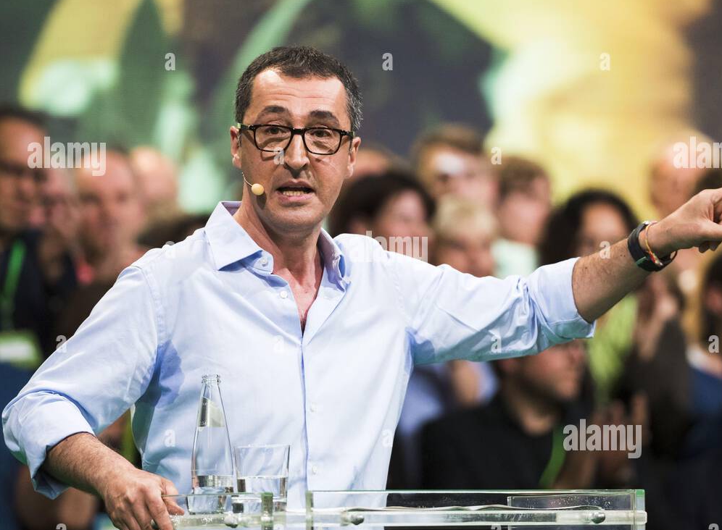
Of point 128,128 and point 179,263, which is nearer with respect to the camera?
point 179,263

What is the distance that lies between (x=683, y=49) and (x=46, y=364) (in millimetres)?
3968

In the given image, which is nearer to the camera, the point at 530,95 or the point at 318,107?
the point at 318,107

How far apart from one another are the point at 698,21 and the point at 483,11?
1039 millimetres

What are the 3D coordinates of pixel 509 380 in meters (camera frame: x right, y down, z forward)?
(0.66, 0.51, 5.01)

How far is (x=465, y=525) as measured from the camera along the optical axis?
1963mm

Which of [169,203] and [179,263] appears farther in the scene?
[169,203]

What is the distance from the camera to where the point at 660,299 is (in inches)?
205

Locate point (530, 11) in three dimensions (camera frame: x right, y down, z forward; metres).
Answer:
(0.79, -1.19, 5.31)

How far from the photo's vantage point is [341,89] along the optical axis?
2554 millimetres

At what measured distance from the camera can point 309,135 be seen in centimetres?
249

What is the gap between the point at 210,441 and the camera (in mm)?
2106

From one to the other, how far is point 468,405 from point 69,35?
2512 mm

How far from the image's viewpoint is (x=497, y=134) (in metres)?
5.26

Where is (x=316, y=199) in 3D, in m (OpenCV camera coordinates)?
(-0.10, -0.14, 2.46)

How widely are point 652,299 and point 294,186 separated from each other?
10.4 feet

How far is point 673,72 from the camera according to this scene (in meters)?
5.35

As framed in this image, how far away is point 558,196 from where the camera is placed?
205 inches

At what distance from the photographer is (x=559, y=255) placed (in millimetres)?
5141

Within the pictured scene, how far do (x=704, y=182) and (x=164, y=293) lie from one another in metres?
3.55

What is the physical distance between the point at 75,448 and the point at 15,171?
135 inches
